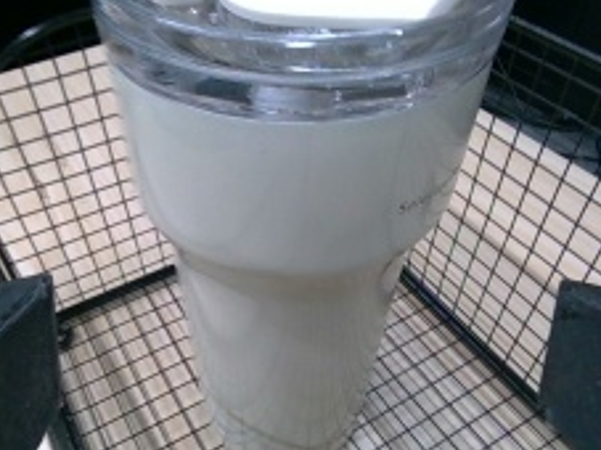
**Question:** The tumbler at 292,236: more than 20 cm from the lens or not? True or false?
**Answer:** false

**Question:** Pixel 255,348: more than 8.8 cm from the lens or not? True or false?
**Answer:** true

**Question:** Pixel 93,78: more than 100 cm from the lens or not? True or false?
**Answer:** false

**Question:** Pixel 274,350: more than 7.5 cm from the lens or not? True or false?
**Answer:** true

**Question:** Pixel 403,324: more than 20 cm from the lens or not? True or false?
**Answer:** true

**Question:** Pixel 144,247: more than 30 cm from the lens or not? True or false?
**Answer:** true

